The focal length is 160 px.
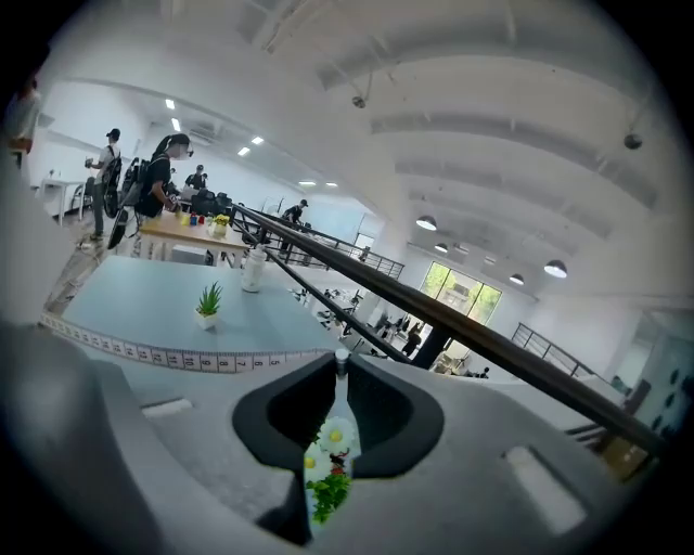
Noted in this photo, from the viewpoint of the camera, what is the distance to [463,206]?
3731 millimetres

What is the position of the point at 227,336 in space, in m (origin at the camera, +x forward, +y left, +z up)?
(0.361, 0.302, -0.161)

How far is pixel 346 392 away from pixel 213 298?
401mm

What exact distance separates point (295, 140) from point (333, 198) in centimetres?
325.6

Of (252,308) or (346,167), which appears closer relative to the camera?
(252,308)

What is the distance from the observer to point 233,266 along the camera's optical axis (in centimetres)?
118.9

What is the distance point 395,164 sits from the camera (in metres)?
3.745

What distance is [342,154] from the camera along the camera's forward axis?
9.689ft

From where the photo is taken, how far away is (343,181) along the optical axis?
130.36 inches

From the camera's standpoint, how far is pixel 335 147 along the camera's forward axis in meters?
2.793

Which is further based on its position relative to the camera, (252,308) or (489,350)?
(252,308)

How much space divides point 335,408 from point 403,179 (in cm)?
516.2

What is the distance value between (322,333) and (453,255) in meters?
6.212

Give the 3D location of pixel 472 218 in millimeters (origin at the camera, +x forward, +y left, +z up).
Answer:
(3899, -3734, 1632)

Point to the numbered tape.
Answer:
[164,357]

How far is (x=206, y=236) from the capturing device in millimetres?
1026

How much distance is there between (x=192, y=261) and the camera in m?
1.805

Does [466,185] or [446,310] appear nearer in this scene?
[446,310]
